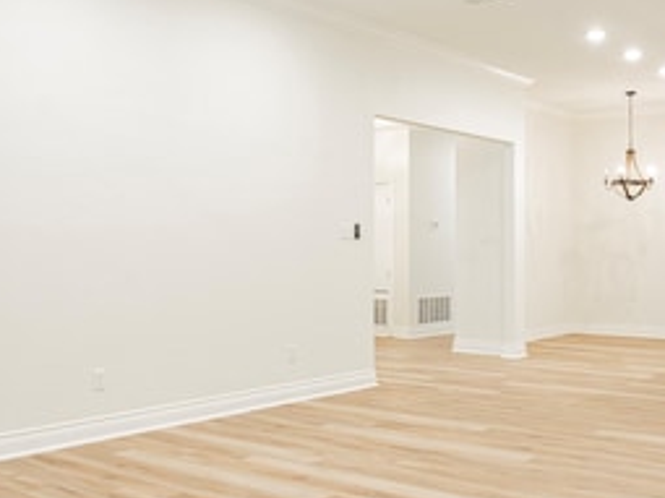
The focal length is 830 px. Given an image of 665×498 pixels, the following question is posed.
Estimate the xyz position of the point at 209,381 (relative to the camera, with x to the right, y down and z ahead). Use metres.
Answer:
(-0.84, 0.92, 5.79)

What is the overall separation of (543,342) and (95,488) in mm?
7367

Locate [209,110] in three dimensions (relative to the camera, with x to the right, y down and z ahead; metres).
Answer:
(-0.84, -0.96, 5.85)

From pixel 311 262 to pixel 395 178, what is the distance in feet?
15.7

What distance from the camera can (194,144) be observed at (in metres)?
5.73

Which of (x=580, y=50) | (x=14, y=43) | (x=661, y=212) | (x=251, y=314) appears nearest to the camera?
(x=14, y=43)

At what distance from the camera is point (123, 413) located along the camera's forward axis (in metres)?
5.26

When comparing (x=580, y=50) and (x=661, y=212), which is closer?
(x=580, y=50)

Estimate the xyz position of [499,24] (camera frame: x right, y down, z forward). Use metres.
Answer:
(1.44, -1.92, 7.08)

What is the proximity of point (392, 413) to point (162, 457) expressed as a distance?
71.5 inches

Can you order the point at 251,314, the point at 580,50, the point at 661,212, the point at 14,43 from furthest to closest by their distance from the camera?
the point at 661,212 → the point at 580,50 → the point at 251,314 → the point at 14,43

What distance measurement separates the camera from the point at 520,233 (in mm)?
9161

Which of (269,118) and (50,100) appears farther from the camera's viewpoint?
(269,118)

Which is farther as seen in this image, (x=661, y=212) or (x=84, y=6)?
(x=661, y=212)

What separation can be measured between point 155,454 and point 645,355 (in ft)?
20.1

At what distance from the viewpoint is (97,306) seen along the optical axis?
5.14m

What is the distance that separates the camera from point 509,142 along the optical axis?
906 cm

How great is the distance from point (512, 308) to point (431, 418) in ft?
12.0

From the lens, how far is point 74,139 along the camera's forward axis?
5.07 m

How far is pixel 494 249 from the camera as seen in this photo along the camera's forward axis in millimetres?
9214

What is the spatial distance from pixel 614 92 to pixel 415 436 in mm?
6486

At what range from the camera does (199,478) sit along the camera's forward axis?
13.8 ft

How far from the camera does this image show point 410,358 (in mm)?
8867
